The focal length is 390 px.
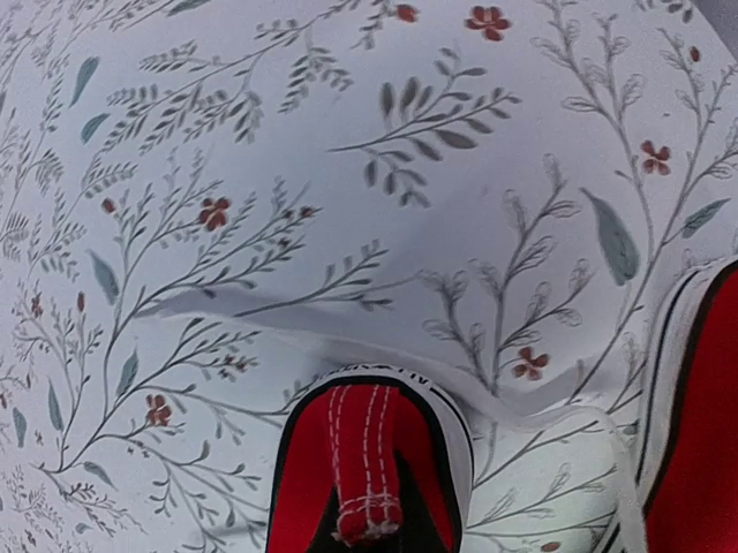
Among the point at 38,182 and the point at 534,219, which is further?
the point at 38,182

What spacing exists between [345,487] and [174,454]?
0.120 metres

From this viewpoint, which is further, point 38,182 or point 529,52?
point 38,182

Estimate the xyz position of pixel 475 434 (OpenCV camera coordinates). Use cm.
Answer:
(3.6, 5.5, 12.4)

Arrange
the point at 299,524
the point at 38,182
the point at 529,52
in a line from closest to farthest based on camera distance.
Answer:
1. the point at 299,524
2. the point at 529,52
3. the point at 38,182

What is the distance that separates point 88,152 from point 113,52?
0.058 metres

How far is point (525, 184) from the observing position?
0.120m

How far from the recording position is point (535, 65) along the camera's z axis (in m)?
0.119

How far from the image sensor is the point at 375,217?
13.0 cm

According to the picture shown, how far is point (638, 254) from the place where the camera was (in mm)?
113

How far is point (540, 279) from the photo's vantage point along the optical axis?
12.0cm

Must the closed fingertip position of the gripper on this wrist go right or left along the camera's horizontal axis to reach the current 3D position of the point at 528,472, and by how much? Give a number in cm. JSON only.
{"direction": "right", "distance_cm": 5.5}

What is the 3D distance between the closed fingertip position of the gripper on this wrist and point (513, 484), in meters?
0.062

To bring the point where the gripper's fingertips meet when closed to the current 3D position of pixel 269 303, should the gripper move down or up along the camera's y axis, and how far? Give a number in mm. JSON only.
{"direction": "up", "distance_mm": 42}

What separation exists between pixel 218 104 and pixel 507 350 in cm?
14.4

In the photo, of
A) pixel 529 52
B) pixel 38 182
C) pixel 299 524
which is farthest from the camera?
pixel 38 182

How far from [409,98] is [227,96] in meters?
0.074

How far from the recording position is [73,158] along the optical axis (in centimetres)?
16.1

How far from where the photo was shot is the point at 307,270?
13.5 cm

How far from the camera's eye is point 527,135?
12.0 centimetres

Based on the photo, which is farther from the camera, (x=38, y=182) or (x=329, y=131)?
(x=38, y=182)

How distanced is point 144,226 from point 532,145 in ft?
0.511

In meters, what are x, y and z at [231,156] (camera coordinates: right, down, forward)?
(-0.054, -0.045, 0.141)

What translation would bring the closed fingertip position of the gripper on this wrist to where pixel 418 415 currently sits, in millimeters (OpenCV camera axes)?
(10, -17, 0)

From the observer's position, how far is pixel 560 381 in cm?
11.8

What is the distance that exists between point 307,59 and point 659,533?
204mm

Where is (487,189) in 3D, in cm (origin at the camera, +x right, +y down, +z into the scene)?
(3.8, -2.8, 12.3)
